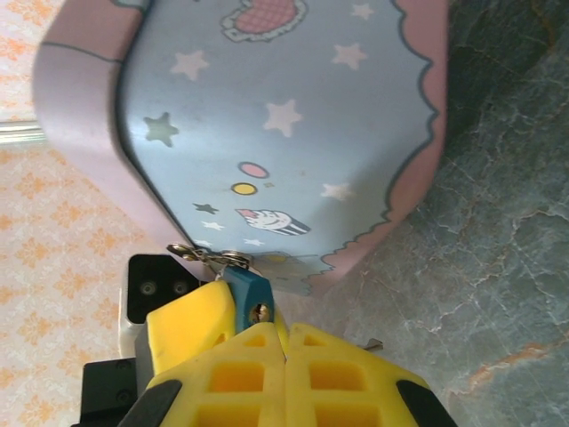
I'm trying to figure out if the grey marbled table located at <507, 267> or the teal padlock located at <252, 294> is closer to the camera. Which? teal padlock
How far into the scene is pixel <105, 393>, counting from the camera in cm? 15.0
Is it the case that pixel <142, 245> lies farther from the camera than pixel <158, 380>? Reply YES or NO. YES
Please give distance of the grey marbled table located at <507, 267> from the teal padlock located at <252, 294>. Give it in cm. 10.6
